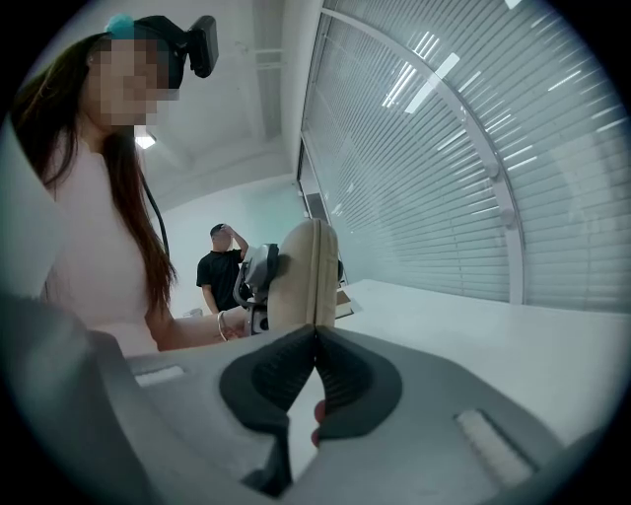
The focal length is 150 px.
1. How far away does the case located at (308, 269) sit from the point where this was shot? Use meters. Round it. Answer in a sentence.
The case located at (308, 269) is at a depth of 0.13m.
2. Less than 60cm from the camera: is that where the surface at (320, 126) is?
nope
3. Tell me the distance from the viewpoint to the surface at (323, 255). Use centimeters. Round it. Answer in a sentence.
The estimated depth of the surface at (323, 255) from the camera is 14cm.
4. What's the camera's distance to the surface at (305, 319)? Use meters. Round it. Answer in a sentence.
Relative to the camera, the surface at (305, 319) sits at a depth of 0.12m.
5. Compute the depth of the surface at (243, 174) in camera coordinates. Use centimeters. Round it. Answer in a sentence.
Seen from the camera, the surface at (243, 174) lies at a depth of 232cm.
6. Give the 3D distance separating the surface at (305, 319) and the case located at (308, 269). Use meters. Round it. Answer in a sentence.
The case located at (308, 269) lies at a distance from the surface at (305, 319) of about 0.04m.
